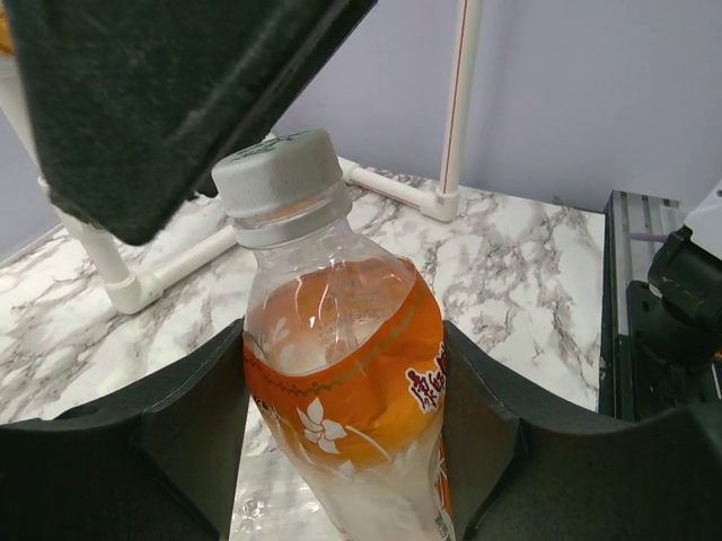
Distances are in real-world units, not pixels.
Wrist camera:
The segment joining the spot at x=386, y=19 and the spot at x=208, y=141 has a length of 68.3 cm.
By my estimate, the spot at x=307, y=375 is 10.4 cm from the camera.
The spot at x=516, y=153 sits 68.9 cm from the camera.
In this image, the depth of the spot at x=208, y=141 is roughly 4.7 cm.
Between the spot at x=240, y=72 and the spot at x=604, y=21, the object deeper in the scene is the spot at x=604, y=21.
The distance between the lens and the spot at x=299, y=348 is 10.7 cm.
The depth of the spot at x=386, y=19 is 62.9 cm.
